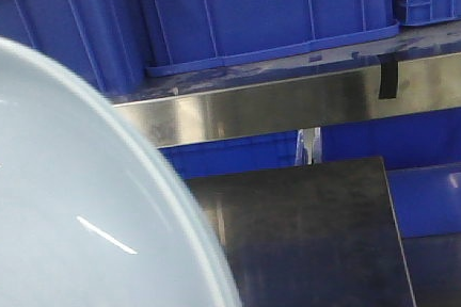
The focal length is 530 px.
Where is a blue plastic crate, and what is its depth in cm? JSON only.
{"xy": [222, 25], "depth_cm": 71.0}
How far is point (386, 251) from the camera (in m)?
0.441
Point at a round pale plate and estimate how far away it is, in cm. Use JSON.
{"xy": [58, 249], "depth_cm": 15.9}
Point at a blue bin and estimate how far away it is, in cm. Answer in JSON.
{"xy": [424, 3], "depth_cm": 68.1}
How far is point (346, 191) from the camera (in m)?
0.543
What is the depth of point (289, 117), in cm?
58.4
